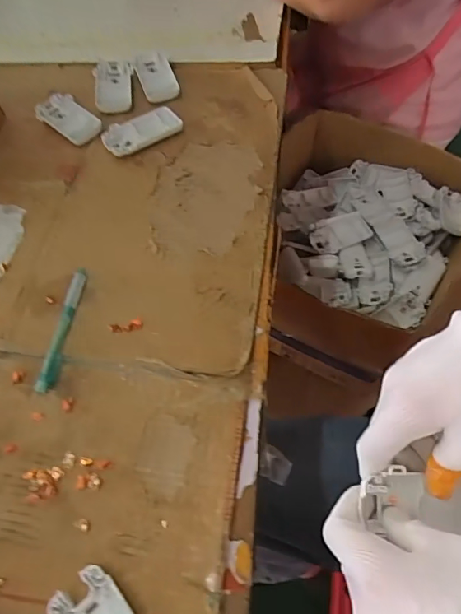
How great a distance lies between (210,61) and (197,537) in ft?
1.893

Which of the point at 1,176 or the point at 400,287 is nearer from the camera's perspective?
the point at 1,176

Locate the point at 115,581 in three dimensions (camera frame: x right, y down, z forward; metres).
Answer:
(-0.081, 0.194, 0.325)

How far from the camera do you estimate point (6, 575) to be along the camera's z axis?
0.333 meters

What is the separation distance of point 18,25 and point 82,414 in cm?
65.1

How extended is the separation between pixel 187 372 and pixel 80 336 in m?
0.108

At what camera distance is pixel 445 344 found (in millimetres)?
272

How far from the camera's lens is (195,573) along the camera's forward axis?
0.328 m

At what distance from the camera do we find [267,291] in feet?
1.469

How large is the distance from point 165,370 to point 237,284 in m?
0.110

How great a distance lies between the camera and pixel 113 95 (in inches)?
23.45

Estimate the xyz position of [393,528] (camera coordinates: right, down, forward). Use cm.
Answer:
(9.8, 13.3, 27.5)

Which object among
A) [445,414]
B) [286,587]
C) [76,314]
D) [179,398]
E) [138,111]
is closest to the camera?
[445,414]

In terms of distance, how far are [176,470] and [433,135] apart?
0.775 metres

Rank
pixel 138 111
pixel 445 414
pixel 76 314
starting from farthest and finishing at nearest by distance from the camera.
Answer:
1. pixel 138 111
2. pixel 76 314
3. pixel 445 414

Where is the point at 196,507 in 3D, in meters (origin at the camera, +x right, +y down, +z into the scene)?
(-0.026, 0.153, 0.351)

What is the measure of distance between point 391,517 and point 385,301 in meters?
0.418

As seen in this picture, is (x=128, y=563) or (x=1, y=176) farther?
(x=1, y=176)

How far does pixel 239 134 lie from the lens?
0.561 metres

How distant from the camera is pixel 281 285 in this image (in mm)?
613

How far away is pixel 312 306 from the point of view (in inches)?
24.35

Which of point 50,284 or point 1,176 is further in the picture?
point 1,176

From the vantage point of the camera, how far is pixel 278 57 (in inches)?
24.05
